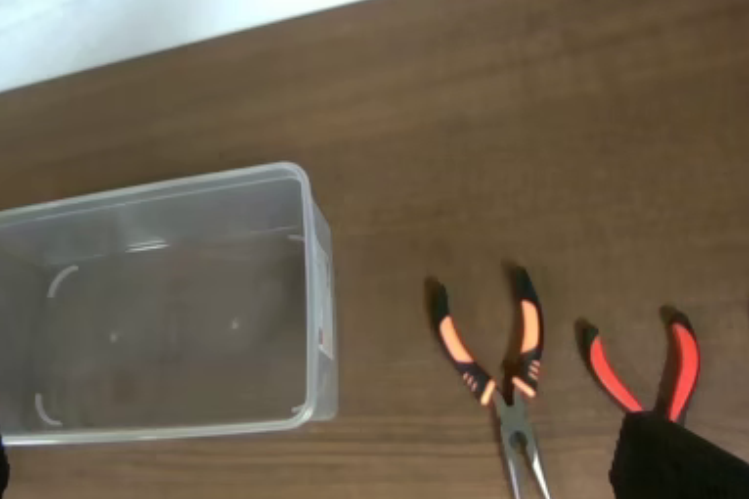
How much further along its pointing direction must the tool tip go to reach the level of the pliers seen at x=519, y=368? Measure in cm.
28.8 centimeters
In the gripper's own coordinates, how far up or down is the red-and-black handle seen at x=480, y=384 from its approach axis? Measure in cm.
22.6 centimeters down
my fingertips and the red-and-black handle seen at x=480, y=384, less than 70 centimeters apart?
Yes
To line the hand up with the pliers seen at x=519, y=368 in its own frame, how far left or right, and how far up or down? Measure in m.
0.147 meters right and 0.215 meters down
